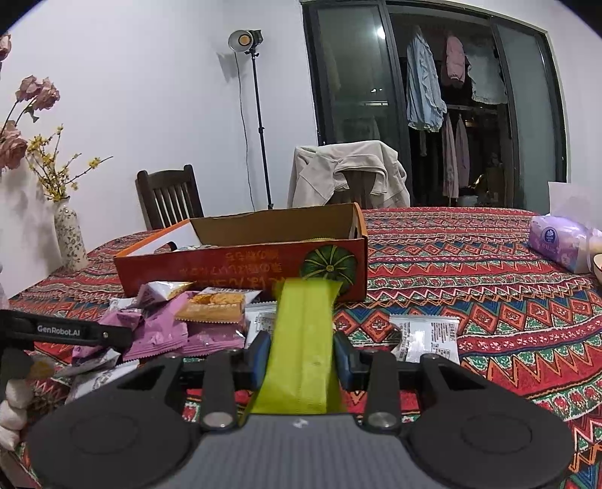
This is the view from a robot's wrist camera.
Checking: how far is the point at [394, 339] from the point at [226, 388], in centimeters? about 18.6 cm
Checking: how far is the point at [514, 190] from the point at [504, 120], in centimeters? about 172.1 cm
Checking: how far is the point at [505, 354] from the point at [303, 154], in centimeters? about 122.9 cm
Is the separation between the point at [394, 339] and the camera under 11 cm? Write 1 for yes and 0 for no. 0
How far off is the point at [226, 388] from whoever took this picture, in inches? about 2.7 in
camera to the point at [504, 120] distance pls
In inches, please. about 100.3 in
